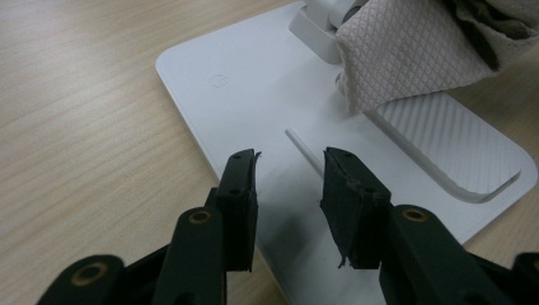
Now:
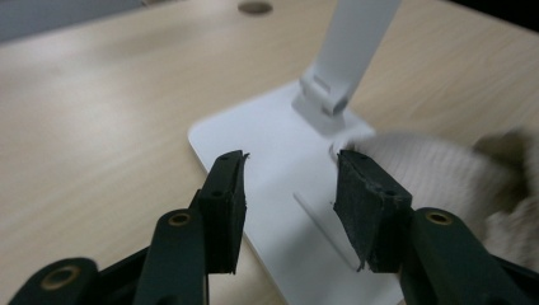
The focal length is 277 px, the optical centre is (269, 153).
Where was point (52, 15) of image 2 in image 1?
out of view
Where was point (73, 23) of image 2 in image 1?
out of view
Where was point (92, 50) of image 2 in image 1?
out of view
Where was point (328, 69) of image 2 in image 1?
out of view
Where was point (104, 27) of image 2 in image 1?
out of view
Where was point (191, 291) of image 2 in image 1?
on the gripper
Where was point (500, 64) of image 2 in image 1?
out of view
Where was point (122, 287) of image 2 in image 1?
on the gripper
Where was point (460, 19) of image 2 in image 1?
out of view
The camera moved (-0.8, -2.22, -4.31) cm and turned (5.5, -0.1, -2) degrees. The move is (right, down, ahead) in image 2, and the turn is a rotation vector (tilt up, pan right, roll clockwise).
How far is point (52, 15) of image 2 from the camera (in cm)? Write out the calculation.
Same point in image 1: out of view, so can't triangulate
Depth by eye: about 175.5 cm
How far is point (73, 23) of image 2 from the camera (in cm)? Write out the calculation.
Same point in image 1: out of view, so can't triangulate
Depth by eye: about 169.8 cm
